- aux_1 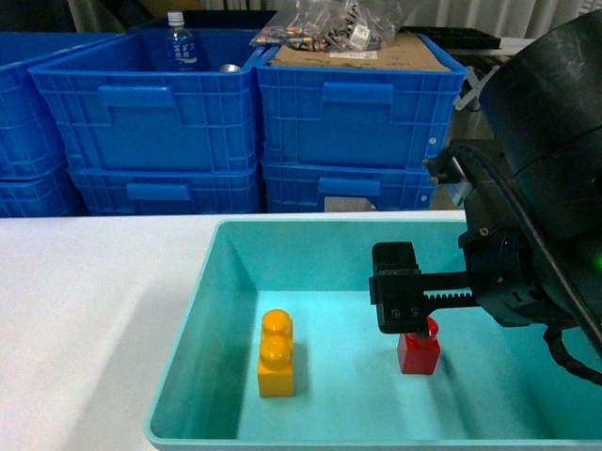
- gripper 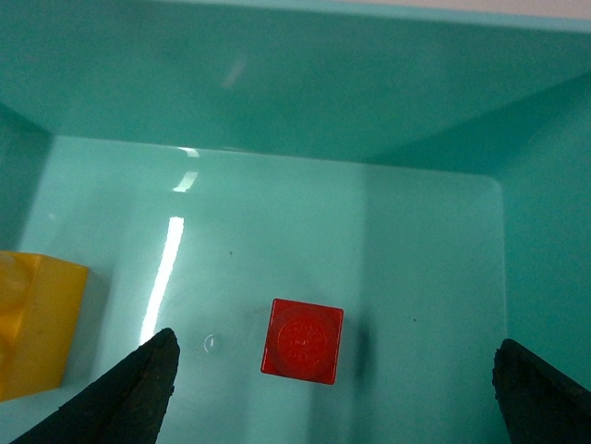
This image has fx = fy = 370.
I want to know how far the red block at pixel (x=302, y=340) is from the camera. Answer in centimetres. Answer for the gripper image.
about 13.8 cm
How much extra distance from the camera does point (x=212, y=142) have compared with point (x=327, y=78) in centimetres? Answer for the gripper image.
about 6.0 cm
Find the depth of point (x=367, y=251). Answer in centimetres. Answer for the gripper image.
about 19.8 cm
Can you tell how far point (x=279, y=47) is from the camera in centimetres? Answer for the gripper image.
about 13.2 cm
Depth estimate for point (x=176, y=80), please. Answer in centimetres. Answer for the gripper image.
about 15.5 cm
